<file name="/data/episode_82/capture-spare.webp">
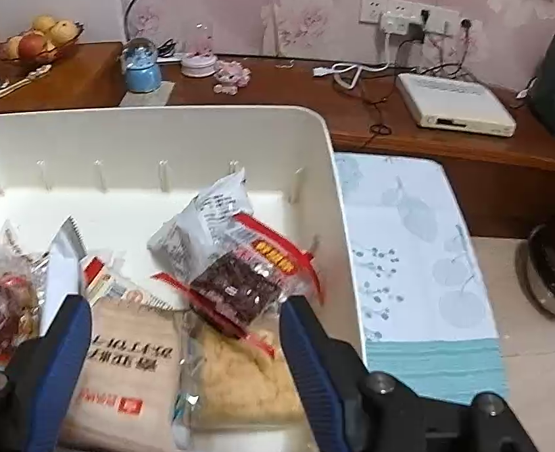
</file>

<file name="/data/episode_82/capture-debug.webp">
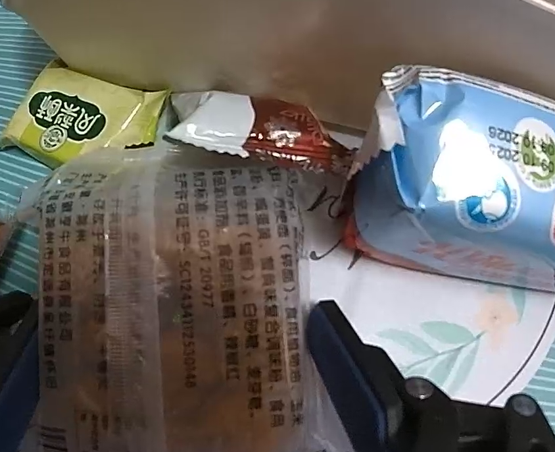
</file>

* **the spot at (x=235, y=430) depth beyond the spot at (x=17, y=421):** 2.5 centimetres
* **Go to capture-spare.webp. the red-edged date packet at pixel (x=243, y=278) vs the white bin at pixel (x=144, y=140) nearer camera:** The red-edged date packet
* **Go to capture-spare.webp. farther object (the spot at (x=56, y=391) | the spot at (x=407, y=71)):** The spot at (x=407, y=71)
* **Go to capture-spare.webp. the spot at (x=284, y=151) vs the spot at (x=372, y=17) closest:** The spot at (x=284, y=151)
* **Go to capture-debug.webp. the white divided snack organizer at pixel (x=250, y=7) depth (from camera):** 6.8 centimetres
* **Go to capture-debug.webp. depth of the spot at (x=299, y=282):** 10.5 centimetres
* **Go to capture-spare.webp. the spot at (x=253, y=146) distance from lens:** 31.9 centimetres
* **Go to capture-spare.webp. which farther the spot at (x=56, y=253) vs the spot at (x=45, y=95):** The spot at (x=45, y=95)
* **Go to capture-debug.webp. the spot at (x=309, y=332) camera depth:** 10.4 centimetres
